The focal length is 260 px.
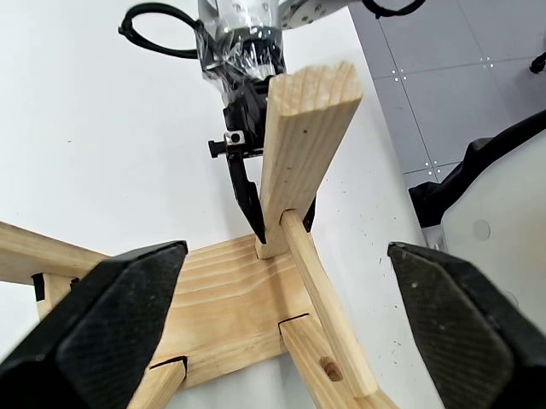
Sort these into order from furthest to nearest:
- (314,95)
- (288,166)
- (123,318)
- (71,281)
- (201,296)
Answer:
(201,296), (71,281), (288,166), (314,95), (123,318)

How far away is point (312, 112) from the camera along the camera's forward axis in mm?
105

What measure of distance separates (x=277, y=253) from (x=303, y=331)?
8.4 cm

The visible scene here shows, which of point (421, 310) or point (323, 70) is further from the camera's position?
point (323, 70)

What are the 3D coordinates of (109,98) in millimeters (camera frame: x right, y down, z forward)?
(-229, -168, 344)

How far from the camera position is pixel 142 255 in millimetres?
72

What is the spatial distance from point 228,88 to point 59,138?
283 mm

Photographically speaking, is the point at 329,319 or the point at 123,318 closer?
the point at 123,318

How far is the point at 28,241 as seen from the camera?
14.5 centimetres

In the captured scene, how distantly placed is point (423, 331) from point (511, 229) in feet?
0.654

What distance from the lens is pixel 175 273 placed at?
0.089 m

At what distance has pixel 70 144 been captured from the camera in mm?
330

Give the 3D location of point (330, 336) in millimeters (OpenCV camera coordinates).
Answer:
(28, 65, 149)

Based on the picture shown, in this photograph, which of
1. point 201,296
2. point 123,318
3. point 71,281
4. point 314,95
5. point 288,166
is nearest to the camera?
point 123,318

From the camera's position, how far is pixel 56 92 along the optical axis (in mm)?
342

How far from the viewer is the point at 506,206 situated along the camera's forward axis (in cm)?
21.4

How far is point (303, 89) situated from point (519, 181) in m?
0.207

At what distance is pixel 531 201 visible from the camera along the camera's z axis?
0.195m

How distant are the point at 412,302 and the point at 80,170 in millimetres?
391

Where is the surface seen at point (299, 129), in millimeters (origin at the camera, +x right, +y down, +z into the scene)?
(8, -41, 112)

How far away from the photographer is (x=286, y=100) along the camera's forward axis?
104 millimetres

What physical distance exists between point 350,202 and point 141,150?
0.919ft

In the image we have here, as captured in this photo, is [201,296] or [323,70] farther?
[201,296]
